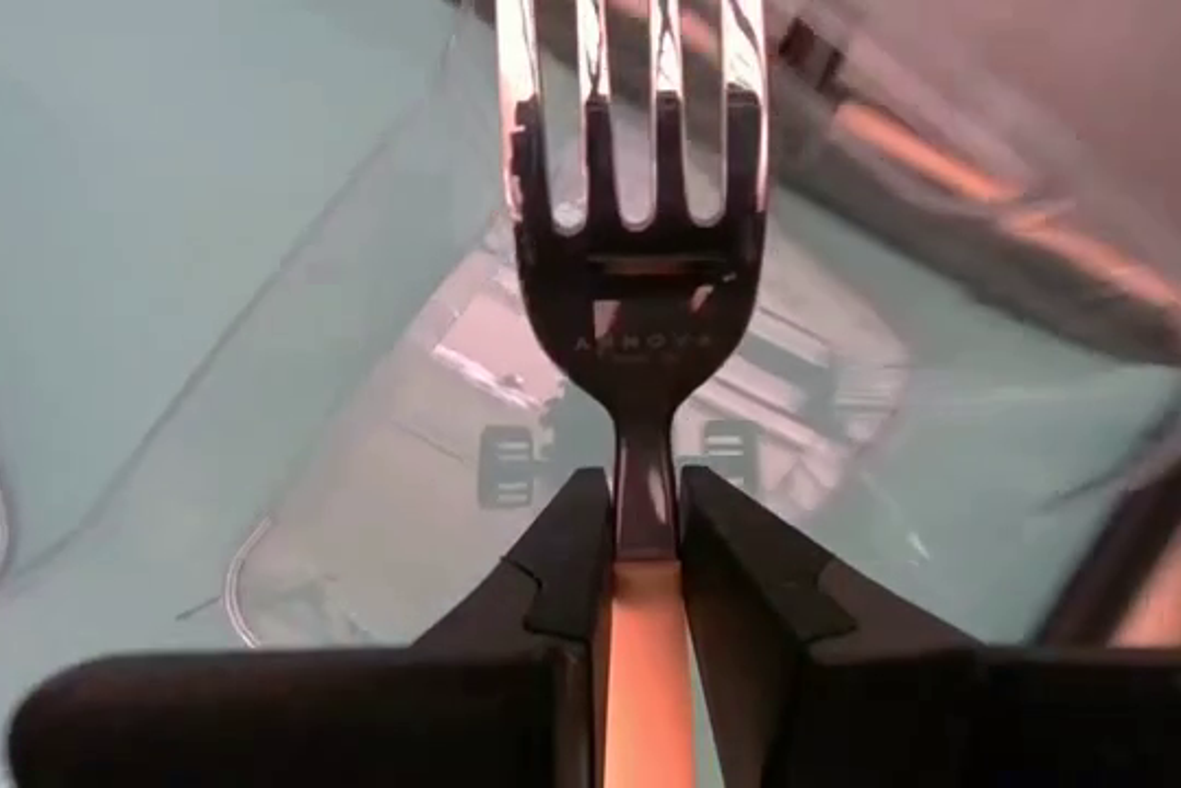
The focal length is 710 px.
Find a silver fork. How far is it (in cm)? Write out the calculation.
Pixel: (639, 292)
Edge pixels: (521, 280), (757, 280)
Size in the image = 757 − 521 = 236 px
Physical size ≈ 3.0 cm
Distance from the camera = focal length × physical size / size in the image = 710 × 3.0 / 236 = 9.0 cm
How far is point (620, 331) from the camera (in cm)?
9.3
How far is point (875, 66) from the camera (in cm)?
22.0
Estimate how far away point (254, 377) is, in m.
0.26
